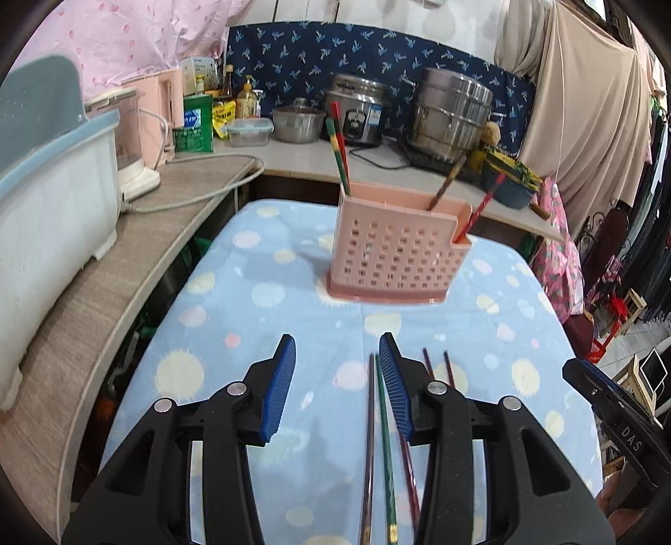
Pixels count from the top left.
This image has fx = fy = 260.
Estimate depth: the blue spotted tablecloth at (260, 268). The depth is 37.4 cm.
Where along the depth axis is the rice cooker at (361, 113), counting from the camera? Around 74.8 cm.
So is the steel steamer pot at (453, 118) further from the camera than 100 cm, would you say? no
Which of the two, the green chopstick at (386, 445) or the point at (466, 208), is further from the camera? The point at (466, 208), by depth.
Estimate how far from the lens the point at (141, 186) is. The depth is 36.2 cm.
